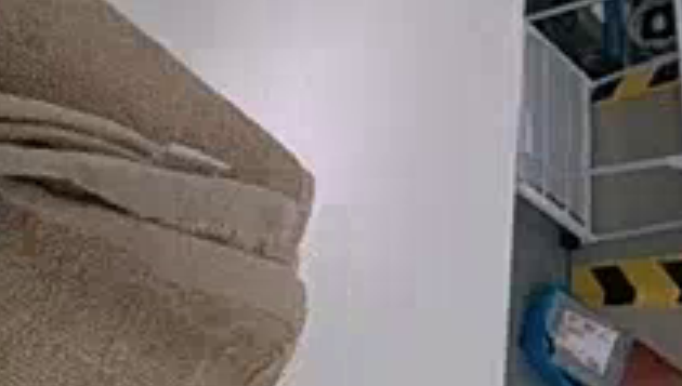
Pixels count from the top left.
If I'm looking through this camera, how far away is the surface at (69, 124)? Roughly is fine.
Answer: around 0.22 meters
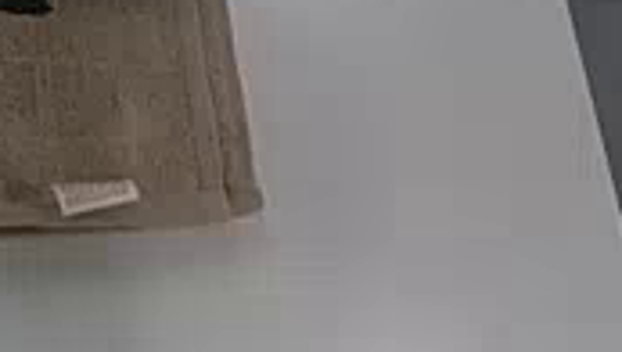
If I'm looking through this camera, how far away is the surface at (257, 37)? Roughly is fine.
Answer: around 0.36 meters
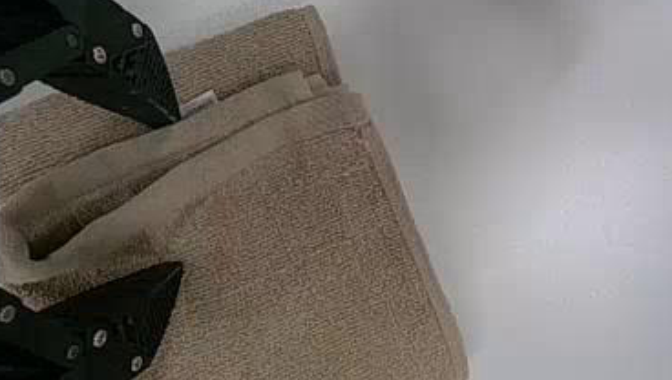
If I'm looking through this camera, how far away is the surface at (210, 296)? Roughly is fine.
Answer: around 0.19 meters
